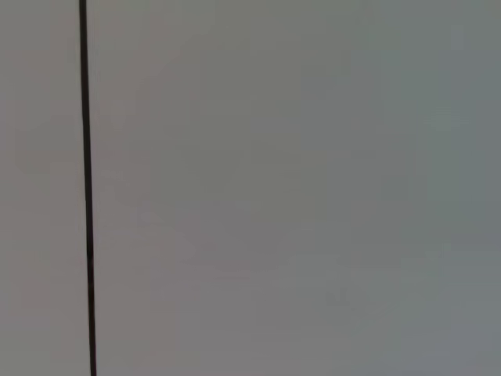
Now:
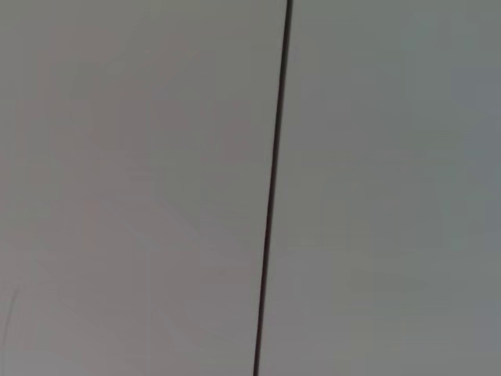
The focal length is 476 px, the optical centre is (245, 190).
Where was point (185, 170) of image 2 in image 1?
out of view
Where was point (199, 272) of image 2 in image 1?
[16, 336]
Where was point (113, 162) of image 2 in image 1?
out of view
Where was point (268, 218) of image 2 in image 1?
[92, 266]
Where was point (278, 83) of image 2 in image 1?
[85, 120]
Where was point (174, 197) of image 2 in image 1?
out of view
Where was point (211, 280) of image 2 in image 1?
[32, 344]
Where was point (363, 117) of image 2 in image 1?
[183, 152]
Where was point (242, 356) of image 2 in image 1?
out of view
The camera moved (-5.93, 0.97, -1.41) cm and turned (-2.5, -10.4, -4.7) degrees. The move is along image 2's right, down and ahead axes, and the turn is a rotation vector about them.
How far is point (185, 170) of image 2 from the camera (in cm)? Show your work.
In image 1: out of view, so can't triangulate
Depth ≈ 32.3 cm
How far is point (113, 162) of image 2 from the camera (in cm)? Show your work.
In image 1: out of view, so can't triangulate
Depth ≈ 32.2 cm
